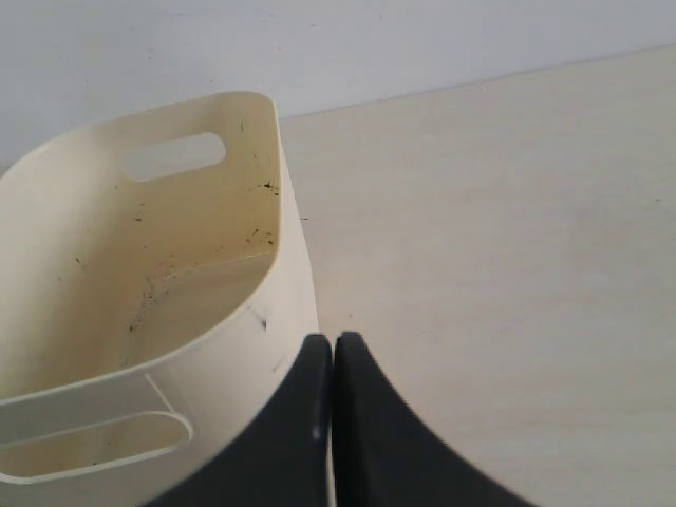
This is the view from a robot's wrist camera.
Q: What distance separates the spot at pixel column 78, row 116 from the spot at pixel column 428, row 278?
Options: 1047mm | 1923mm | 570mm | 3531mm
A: 570mm
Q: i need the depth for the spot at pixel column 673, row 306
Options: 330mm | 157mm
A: 330mm
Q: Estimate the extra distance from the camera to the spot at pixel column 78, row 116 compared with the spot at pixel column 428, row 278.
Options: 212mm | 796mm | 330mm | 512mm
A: 330mm
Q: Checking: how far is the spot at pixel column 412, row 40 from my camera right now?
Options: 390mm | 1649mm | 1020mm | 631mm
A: 631mm
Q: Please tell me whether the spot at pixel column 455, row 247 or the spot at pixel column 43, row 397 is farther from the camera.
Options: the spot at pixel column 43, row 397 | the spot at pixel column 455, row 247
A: the spot at pixel column 455, row 247
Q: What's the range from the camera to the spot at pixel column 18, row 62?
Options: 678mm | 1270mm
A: 678mm
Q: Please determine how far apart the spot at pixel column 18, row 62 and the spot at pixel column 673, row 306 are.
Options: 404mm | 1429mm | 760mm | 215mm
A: 760mm
